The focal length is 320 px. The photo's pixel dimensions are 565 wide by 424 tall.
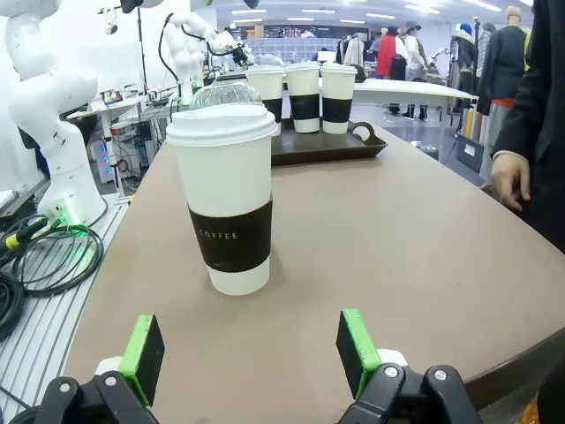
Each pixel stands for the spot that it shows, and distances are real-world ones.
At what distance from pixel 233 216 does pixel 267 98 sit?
53.1 cm

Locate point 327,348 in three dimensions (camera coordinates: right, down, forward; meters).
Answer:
(0.035, 0.103, 0.243)

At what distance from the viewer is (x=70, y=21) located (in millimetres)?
1839

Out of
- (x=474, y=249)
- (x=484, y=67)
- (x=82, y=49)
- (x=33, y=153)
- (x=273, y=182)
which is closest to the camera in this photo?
(x=474, y=249)

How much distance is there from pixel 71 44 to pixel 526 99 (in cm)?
281.3

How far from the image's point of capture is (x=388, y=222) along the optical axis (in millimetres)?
407

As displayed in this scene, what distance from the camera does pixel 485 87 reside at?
2196mm

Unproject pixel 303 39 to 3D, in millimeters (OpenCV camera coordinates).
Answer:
(391, -3520, 5528)

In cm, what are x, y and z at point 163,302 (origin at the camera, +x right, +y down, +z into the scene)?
(-11.7, 8.0, 29.2)

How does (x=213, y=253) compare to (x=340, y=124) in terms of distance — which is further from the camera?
(x=340, y=124)

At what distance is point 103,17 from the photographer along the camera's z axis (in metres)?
1.895

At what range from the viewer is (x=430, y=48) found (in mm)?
5229

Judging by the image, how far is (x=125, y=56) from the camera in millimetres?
2017

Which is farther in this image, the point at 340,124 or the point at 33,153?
the point at 33,153

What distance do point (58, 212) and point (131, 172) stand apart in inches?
88.72

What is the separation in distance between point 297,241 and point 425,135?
14.127 ft

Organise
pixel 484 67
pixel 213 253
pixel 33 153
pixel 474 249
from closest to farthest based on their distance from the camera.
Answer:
1. pixel 213 253
2. pixel 474 249
3. pixel 484 67
4. pixel 33 153

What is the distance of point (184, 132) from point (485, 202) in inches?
18.31

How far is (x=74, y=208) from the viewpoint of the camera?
0.659 meters

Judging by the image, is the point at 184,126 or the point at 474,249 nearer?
the point at 184,126

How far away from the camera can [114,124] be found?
2351 millimetres

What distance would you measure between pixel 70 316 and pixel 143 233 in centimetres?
23.4

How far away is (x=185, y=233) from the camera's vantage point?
0.403 meters
